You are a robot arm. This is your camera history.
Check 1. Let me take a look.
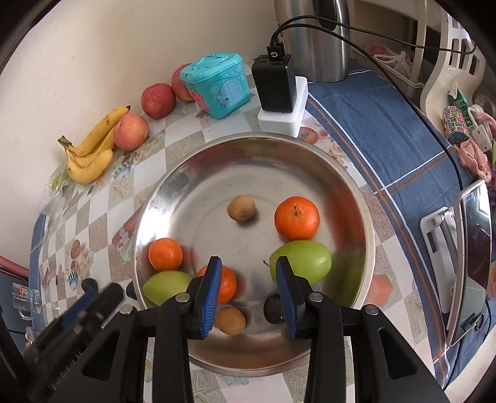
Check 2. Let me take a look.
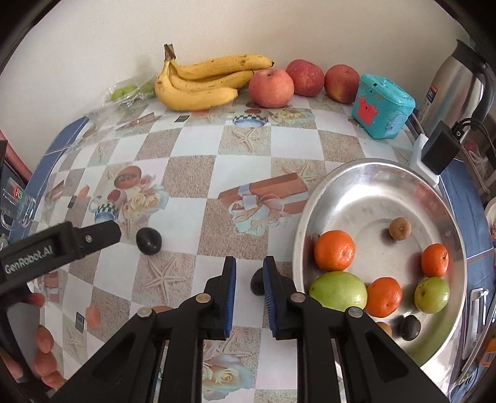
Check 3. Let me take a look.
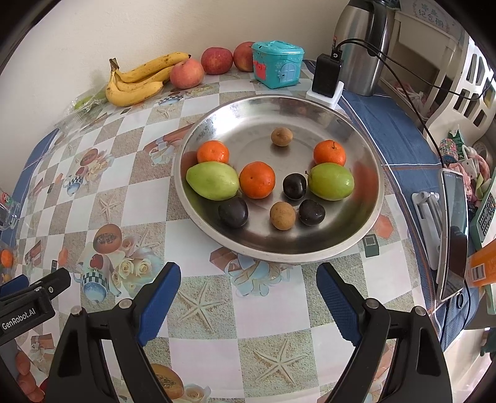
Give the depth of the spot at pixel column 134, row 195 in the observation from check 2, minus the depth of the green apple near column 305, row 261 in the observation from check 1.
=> 3.2 inches.
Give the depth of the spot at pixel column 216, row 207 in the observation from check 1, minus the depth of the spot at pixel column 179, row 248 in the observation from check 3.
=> 1.1 inches.
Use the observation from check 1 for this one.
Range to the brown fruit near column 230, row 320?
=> ~5.5 inches.
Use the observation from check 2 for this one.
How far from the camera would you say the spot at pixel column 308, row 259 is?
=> ~5.6 inches.
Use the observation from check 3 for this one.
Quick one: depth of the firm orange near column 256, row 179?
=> ~6.9 inches.
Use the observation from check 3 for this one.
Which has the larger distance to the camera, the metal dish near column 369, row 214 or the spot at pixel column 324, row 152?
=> The spot at pixel column 324, row 152.
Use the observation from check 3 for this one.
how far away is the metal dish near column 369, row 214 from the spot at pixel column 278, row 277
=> ~4.1 inches.
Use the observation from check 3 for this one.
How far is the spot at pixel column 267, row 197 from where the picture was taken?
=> ~7.8 inches.
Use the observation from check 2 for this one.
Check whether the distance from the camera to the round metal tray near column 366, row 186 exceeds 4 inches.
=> Yes.
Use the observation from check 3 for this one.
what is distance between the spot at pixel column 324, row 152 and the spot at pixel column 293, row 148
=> ~2.0 inches.
